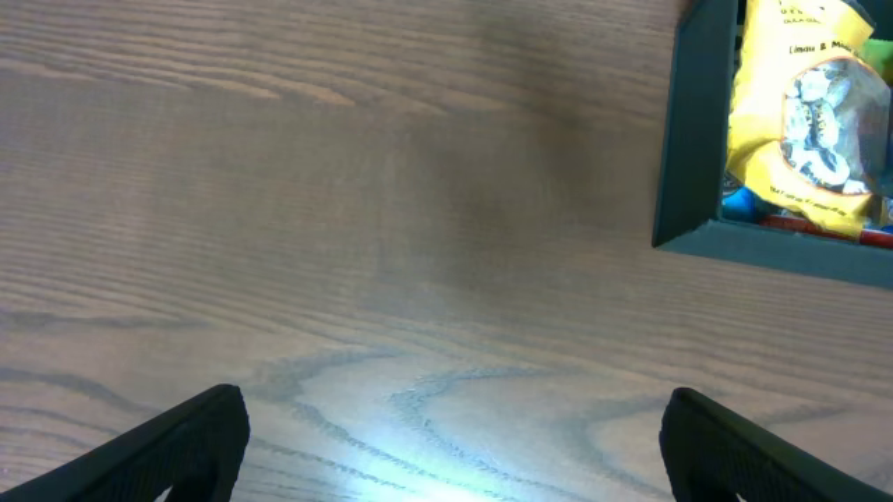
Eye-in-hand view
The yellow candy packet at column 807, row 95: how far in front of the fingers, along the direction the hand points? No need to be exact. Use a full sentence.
Moving straight along its axis, the tool tip reaches the level of the yellow candy packet at column 807, row 95 after 21 cm.
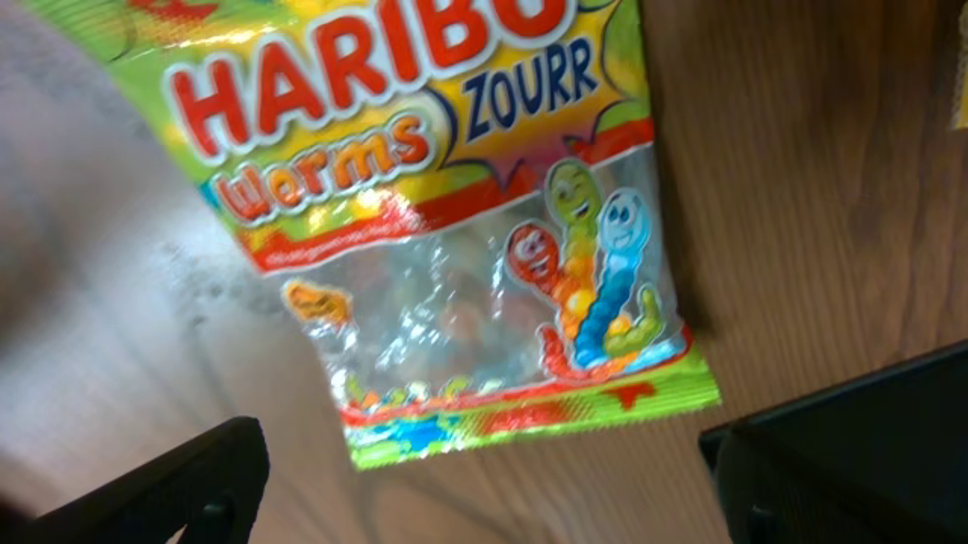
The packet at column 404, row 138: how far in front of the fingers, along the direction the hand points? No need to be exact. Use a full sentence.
Moving straight along its axis, the tool tip reaches the level of the packet at column 404, row 138 after 6 cm.
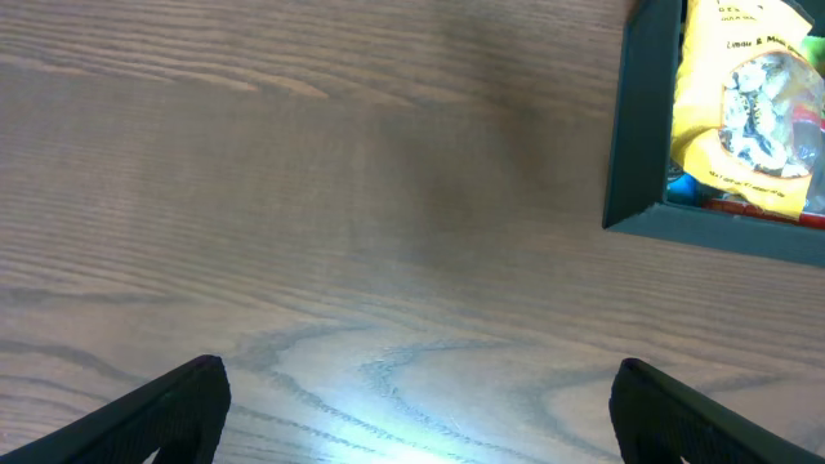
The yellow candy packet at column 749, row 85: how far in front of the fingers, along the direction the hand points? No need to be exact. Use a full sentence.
Moving straight along its axis, the tool tip reaches the level of the yellow candy packet at column 749, row 85 after 21 cm.
